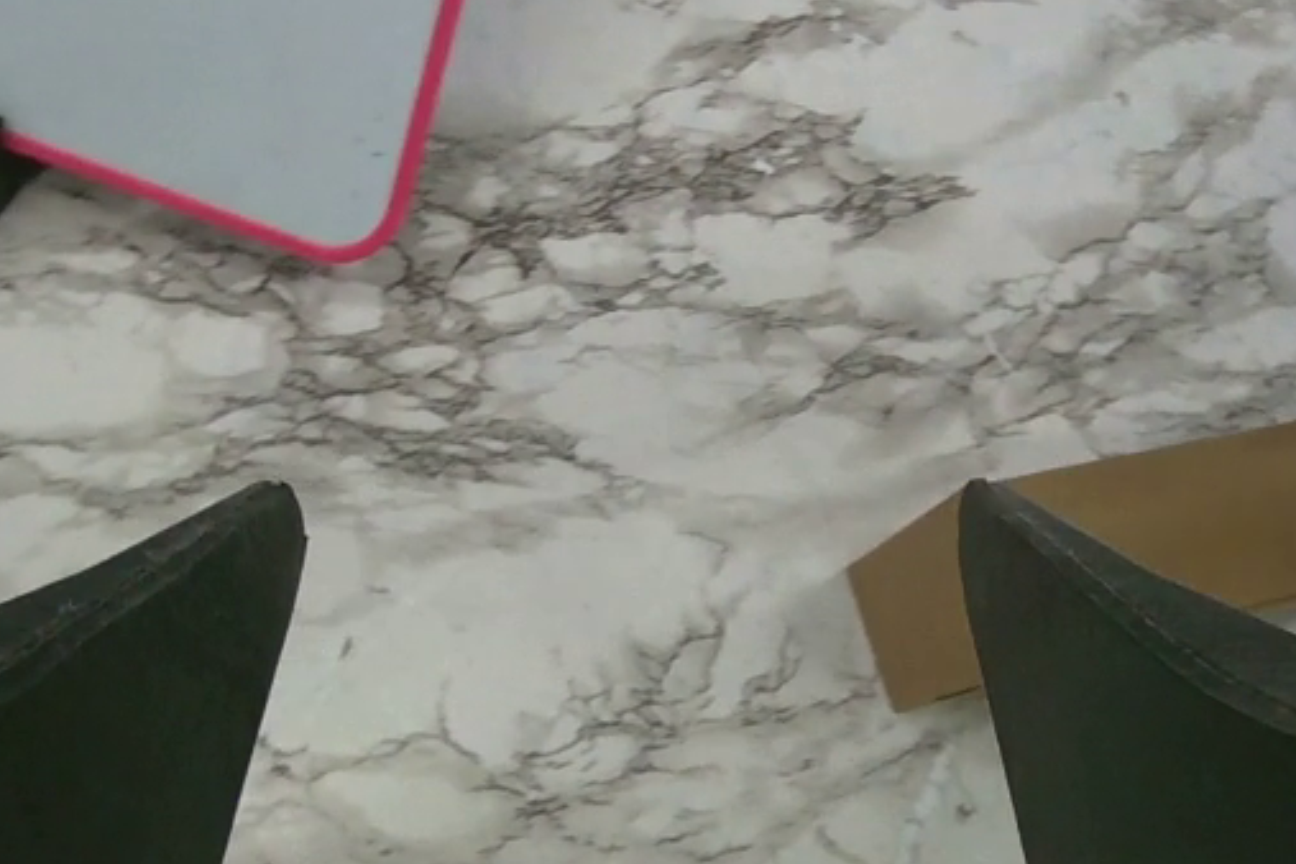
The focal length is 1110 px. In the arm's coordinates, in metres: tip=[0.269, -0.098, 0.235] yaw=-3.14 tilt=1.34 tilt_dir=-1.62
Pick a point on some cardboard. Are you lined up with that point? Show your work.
Cardboard: at (1276, 517)
Where the gripper would land if lowered straight down: (503, 737)
Offset right in the picture ~ 0.213 m
Offset up in the picture ~ 0.054 m
Picture right, in the arm's axes = (cos(yaw), sin(yaw)) = (cos(-3.14), sin(-3.14)) = (-1.000, -0.002)
Picture up, in the arm's axes = (-sin(yaw), cos(yaw)) = (0.002, -1.000)
Move = offset right * picture right + offset up * picture up = 0.213 * (-1.000, -0.002) + 0.054 * (0.002, -1.000) = (-0.213, -0.054) m
New position = tip + move = (0.269, -0.098) + (-0.213, -0.054) = (0.056, -0.152) m
Length of the move = sqrt((-0.213)**2 + (-0.054)**2) = 0.220 m
Lined up (within 0.02 m)? 0.220 >= 0.02, so no
